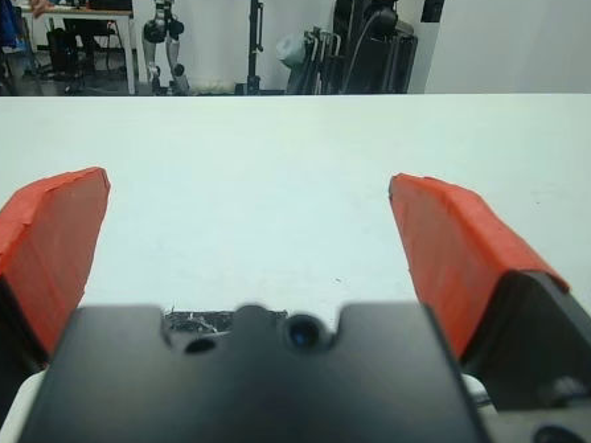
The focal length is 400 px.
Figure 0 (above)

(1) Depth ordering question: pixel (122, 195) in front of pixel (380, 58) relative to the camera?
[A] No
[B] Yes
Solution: B
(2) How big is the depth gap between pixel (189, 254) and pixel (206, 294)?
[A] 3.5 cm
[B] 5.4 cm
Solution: A
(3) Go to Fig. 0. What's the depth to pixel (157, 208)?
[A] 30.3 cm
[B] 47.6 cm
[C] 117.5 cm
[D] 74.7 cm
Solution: A
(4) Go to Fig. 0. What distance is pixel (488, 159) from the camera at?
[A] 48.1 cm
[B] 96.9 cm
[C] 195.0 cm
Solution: A
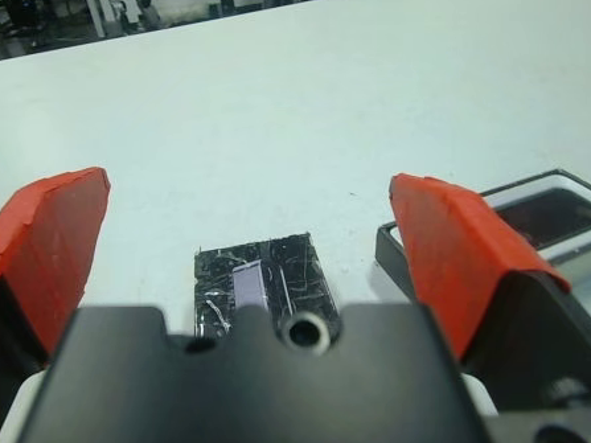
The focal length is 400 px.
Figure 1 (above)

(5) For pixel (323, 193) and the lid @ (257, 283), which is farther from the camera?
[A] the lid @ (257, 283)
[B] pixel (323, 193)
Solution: B
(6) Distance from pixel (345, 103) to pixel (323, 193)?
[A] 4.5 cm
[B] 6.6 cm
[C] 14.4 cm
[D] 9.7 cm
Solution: C
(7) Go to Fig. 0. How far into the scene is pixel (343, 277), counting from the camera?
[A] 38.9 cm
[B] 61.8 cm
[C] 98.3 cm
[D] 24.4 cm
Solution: D
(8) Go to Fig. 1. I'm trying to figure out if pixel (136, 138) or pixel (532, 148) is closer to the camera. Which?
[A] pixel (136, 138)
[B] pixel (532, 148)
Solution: B
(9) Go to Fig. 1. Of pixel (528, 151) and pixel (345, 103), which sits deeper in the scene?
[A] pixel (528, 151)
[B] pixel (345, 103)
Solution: B
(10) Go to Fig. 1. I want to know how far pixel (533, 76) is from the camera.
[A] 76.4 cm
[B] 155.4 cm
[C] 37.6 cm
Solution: C
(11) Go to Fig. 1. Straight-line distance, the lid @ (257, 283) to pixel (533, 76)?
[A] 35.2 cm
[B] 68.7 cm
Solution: A
